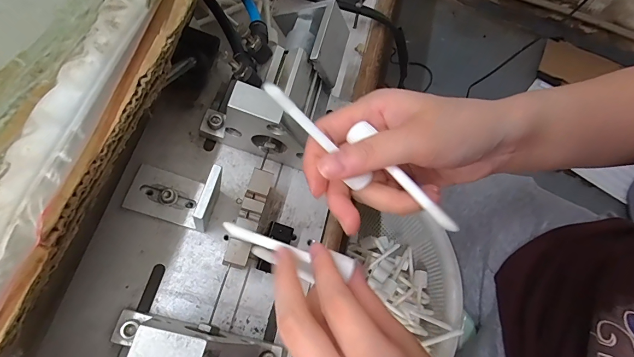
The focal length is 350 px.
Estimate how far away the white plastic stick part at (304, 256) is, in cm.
21.4
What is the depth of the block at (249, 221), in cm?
24.9
